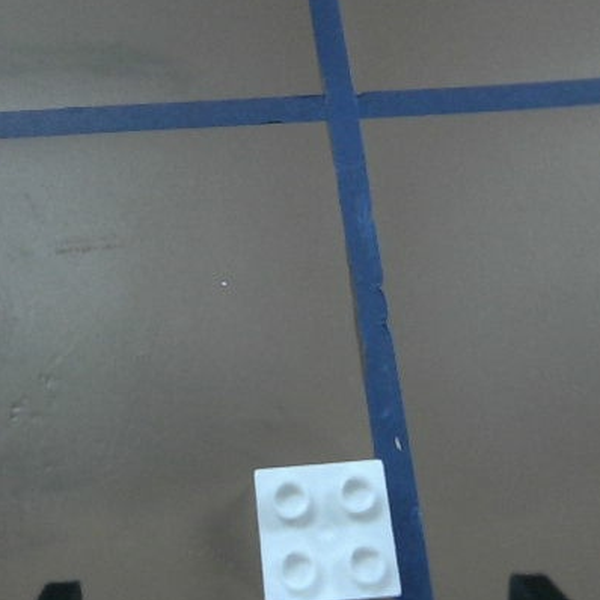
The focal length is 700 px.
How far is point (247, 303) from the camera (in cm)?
20.6
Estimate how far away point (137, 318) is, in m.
0.20
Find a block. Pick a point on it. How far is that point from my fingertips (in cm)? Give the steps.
Where the fingertips would meet: at (291, 596), depth ≈ 16.0 cm
Block: at (321, 513), depth ≈ 16.8 cm
Ahead = object depth - fingertip depth = 16.8 - 16.0 = 0.8 cm
Right of the fingertips ≈ 0.8 cm
Down from the fingertips ≈ -1.7 cm
Total distance = √(ahead² + right² + down²) = √(0.8² + 0.8² + (-1.7)²) = 2.0 cm
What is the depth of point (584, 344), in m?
0.20
